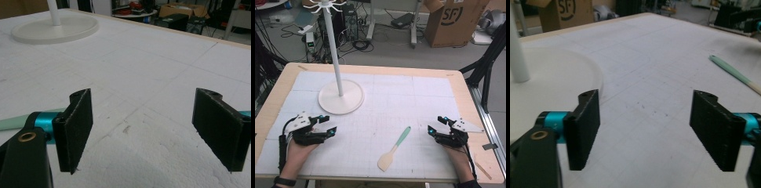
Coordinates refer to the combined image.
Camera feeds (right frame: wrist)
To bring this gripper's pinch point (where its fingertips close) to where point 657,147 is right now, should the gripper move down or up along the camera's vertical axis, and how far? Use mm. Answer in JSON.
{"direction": "down", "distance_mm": 46}

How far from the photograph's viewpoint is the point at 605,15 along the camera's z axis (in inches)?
97.76

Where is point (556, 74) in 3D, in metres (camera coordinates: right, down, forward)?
(-0.112, -0.028, 0.237)

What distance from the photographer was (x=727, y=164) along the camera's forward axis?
0.08 metres

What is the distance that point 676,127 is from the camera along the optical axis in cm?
19.2

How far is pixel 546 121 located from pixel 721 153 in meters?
0.08

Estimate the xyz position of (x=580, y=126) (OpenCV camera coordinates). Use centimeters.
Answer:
(-2.4, 1.4, 7.3)

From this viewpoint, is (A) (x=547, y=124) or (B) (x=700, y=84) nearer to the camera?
(A) (x=547, y=124)

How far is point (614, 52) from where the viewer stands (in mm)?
339

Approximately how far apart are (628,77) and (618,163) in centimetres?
14.8

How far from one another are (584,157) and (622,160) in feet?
0.27

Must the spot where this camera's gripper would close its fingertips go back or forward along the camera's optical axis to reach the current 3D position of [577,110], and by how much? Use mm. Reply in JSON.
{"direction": "back", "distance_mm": 35}

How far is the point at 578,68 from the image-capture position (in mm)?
255

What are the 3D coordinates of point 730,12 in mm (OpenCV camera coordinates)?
(1539, -1326, 2790)

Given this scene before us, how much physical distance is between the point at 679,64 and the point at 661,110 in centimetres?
14.3

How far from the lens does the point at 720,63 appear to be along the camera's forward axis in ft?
1.08

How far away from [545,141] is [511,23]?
7.13 inches

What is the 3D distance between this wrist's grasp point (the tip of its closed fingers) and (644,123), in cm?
8.3

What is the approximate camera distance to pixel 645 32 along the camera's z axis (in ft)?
1.52

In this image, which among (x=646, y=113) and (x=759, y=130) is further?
(x=646, y=113)

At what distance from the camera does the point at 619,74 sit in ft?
0.90

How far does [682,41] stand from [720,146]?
1.285 ft

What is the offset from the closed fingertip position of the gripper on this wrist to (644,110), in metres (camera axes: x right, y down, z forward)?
(0.006, 0.013, 0.097)

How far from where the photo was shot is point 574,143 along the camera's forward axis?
0.07 m

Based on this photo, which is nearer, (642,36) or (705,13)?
(642,36)

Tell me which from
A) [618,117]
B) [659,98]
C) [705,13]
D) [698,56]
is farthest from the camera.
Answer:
[705,13]

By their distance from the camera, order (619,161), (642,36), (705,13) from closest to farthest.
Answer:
1. (619,161)
2. (642,36)
3. (705,13)
